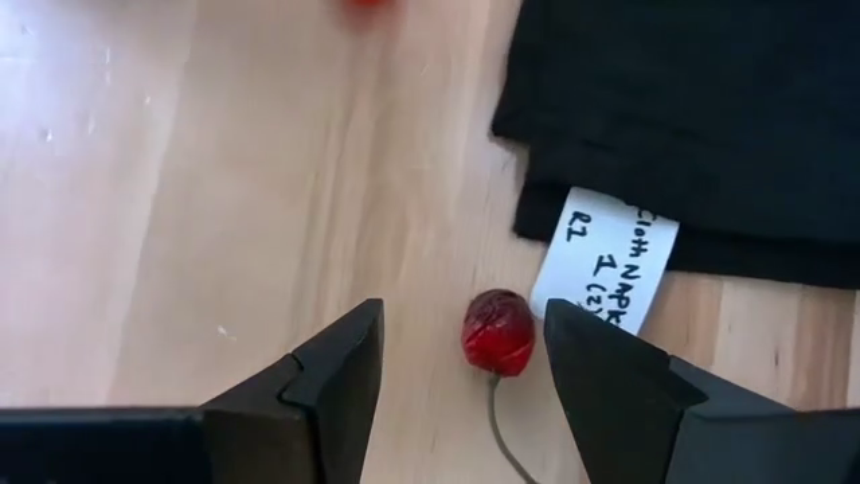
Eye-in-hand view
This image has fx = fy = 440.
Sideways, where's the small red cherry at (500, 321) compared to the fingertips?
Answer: 0.008 metres to the right
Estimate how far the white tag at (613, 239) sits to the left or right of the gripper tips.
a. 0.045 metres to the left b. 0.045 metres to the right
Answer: b
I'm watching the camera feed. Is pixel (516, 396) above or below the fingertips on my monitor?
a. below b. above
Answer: a
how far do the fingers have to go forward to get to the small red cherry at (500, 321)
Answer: 0.009 metres
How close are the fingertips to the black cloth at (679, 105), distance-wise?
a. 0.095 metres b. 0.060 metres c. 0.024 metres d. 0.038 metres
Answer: a
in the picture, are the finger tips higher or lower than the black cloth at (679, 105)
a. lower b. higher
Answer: a
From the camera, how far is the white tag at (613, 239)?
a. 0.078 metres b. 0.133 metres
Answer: b
